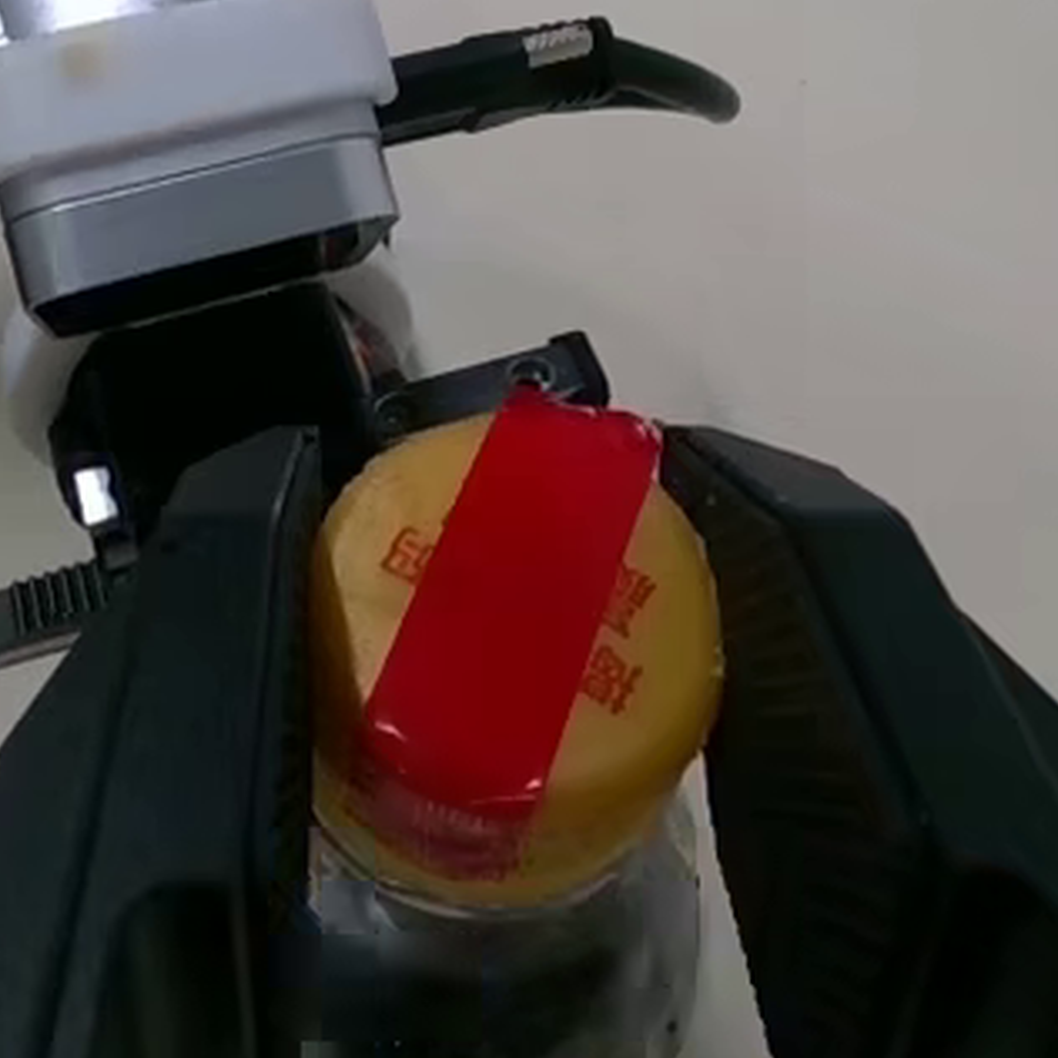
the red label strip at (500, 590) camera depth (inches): 3.1
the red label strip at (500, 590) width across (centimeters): 1.1
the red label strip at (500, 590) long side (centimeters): 2.6
